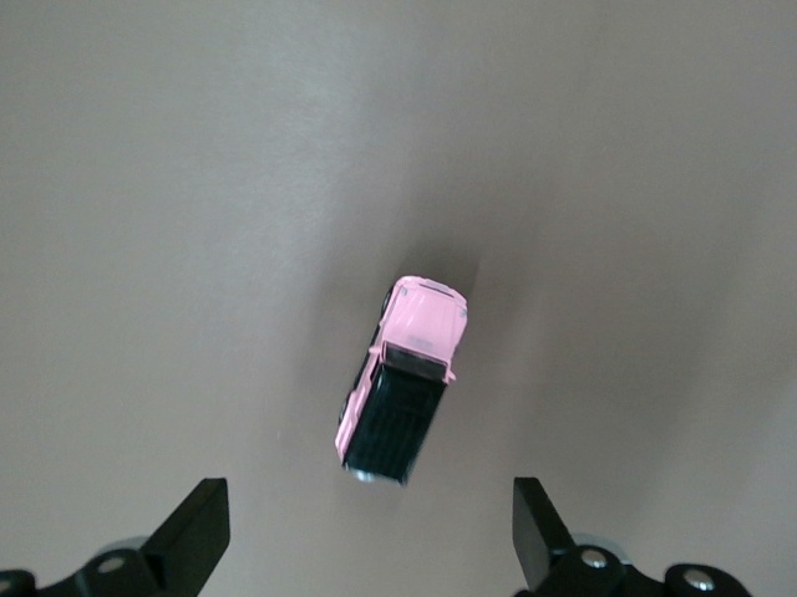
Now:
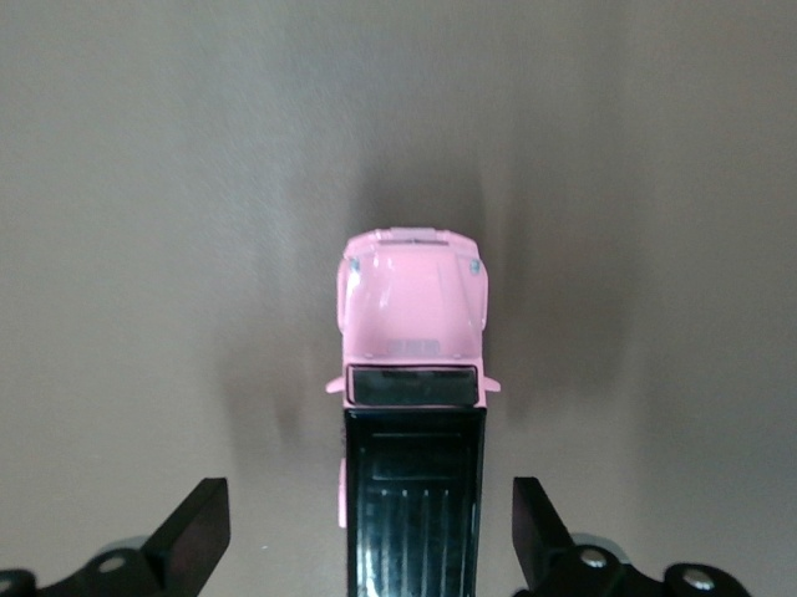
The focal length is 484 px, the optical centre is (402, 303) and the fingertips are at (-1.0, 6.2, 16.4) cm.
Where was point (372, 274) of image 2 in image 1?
[411, 300]
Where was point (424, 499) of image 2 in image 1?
[402, 419]
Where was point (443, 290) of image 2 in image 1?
[443, 320]
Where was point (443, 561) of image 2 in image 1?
[398, 455]
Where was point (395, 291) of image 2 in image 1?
[419, 312]
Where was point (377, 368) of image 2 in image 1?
[398, 348]
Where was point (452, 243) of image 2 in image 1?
[455, 297]
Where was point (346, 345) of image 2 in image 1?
[386, 331]
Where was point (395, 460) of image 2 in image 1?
[394, 395]
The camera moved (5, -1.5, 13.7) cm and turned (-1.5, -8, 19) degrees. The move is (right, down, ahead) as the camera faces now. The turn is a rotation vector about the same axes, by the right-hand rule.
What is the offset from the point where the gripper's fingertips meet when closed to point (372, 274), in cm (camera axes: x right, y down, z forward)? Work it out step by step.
Same point in image 1: (411, 300)
Lens distortion: small
Without the rotation = (411, 300) rotated by (1.5, 8, -19) degrees = (474, 273)
Disparity in x = 474 - 372 = 102 px
Pixels from centre = 474 - 402 = 72 px
Depth = (focal length · move right - pixels from centre · move ahead) / disparity = (484 · 5 - 72 · 13.7) / 102 = (2420 - 986.4) / 102 = 1433.6 / 102 = 14.1 cm
Right of the camera = (x - centre x) · depth / focal length = (372 - 402) · 14.1 / 484 = -0.9 cm
Down from the camera = (y - centre y) · depth / focal length = (274 - 303) · 14.1 / 484 = -0.8 cm
From the fingertips = (right, down, depth) - fingertips = (-0.9, -0.8, 14.1) - (-1.0, 6.2, 16.4) = (0.1, -7.0, -2.3) cm
Between the fingers? no
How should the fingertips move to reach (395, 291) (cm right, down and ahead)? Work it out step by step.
Same point in image 1: (419, 312)
Lens distortion: small
Without the rotation = (419, 312) rotated by (1.5, 8, -19) degrees = (486, 282)
Disparity in x = 486 - 395 = 91 px
Pixels from centre = 486 - 402 = 84 px
Depth = (focal length · move right - pixels from centre · move ahead) / disparity = (484 · 5 - 84 · 13.7) / 91 = (2420 - 1150.8) / 91 = 1269.2 / 91 = 13.9 cm
Right of the camera = (x - centre x) · depth / focal length = (395 - 402) · 13.9 / 484 = -0.2 cm
Down from the camera = (y - centre y) · depth / focal length = (291 - 303) · 13.9 / 484 = -0.3 cm
From the fingertips = (right, down, depth) - fingertips = (-0.2, -0.3, 13.9) - (-1.0, 6.2, 16.4) = (0.8, -6.5, -2.5) cm
Between the fingers? no
